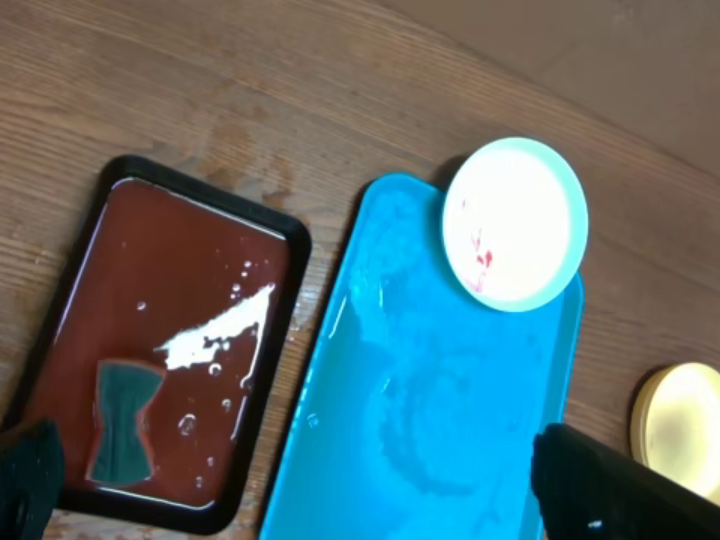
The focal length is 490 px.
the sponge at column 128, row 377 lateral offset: 14 centimeters left
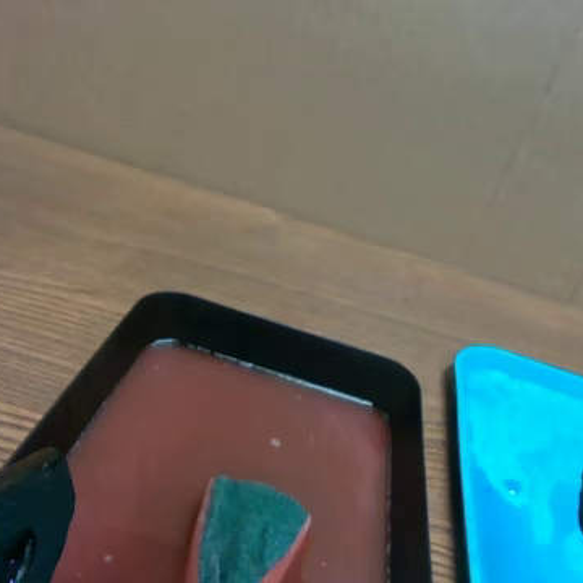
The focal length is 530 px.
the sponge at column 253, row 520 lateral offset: 3 centimeters left
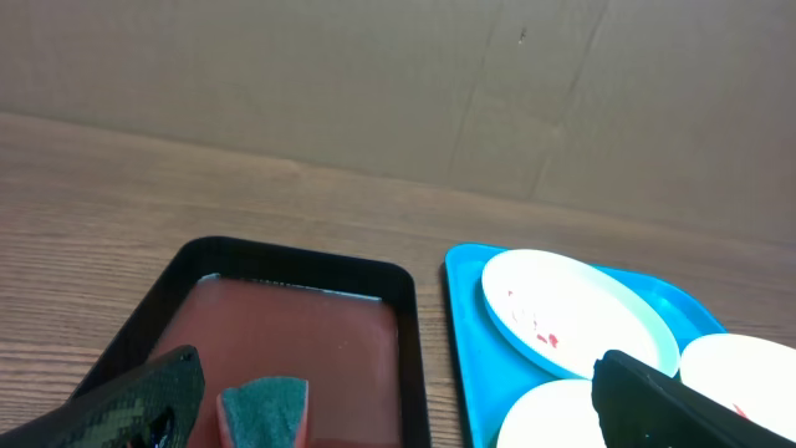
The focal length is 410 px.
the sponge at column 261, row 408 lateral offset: 8 centimeters left
